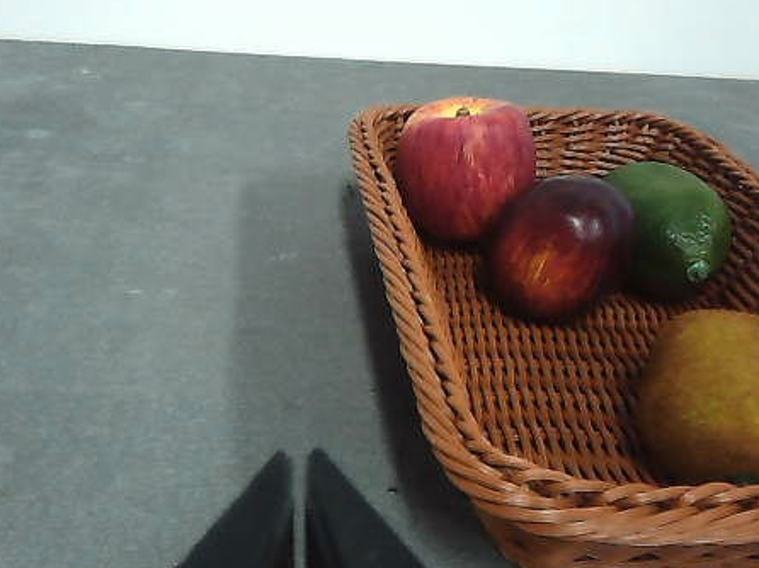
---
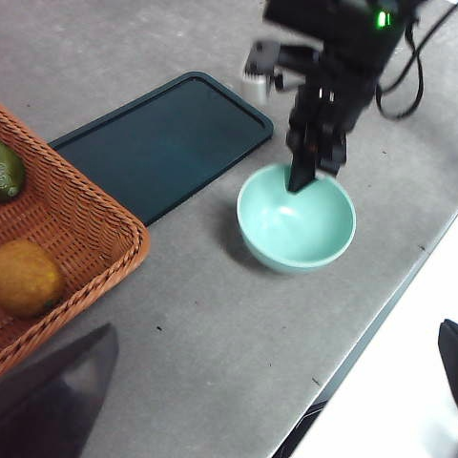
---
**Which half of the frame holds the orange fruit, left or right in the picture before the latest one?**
right

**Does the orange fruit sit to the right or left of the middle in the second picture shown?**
left

